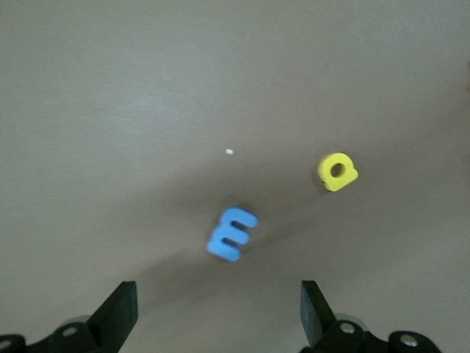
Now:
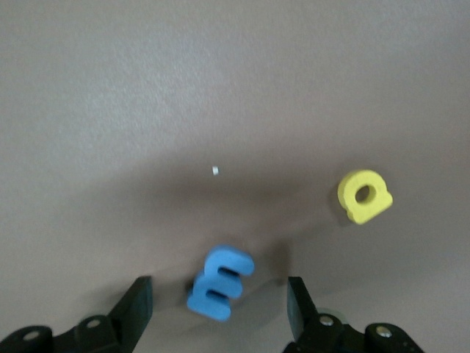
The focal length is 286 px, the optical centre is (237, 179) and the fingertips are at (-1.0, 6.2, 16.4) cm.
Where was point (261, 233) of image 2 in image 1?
[262, 197]
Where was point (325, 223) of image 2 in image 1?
[309, 192]
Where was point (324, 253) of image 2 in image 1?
[308, 213]
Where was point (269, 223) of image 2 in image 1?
[268, 190]
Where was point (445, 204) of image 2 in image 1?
[397, 177]
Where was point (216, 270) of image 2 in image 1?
[229, 223]
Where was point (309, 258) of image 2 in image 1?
[297, 217]
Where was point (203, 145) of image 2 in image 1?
[220, 133]
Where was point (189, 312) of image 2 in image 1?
[207, 255]
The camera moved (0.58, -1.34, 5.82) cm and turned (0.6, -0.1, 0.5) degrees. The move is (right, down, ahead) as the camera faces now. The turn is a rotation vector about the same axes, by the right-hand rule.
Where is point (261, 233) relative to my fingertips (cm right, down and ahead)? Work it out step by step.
Match in image 1: (262, 197)
Lens distortion: small
With the camera's turn undone = (262, 197) rotated by (-0.6, 0.1, -0.5) degrees = (263, 200)
Shift in y = 200 − 233 = -33 px
Pixels from centre = 200 − 179 = 21 px
Depth = (focal length × move down − pixels from centre × move ahead) / shift = (286 × (-1.34) − 21 × 5.82) / (-33) = (-383.24 − 122.22) / (-33) = -505.46 / (-33) = 15.3 cm
Right of the camera = (x − centre x) × depth / focal length = (261 − 237) × 15.3 / 286 = 1.3 cm
Down from the camera = (y − centre y) × depth / focal length = (233 − 179) × 15.3 / 286 = 2.9 cm
Offset = (right, down, depth) − fingertips = (1.3, 2.9, 15.3) − (-1.0, 6.2, 16.4) = (2.3, -3.3, -1.1) cm
Is that point where the fingertips would close? no
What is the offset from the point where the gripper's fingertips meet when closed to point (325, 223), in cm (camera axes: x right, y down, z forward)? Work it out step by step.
Match in image 1: (309, 192)
Lens distortion: small
With the camera's turn undone = (309, 192) rotated by (-0.6, 0.1, -0.5) degrees = (310, 194)
Shift in y = 194 − 223 = -29 px
Pixels from centre = 194 − 179 = 15 px
Depth = (focal length × move down − pixels from centre × move ahead) / shift = (286 × (-1.34) − 15 × 5.82) / (-29) = (-383.24 − 87.3) / (-29) = -470.54 / (-29) = 16.2 cm
Right of the camera = (x − centre x) × depth / focal length = (325 − 237) × 16.2 / 286 = 5.0 cm
Down from the camera = (y − centre y) × depth / focal length = (223 − 179) × 16.2 / 286 = 2.5 cm
Offset = (right, down, depth) − fingertips = (5.0, 2.5, 16.2) − (-1.0, 6.2, 16.4) = (6.0, -3.7, -0.2) cm
Is that point where the fingertips would close? no
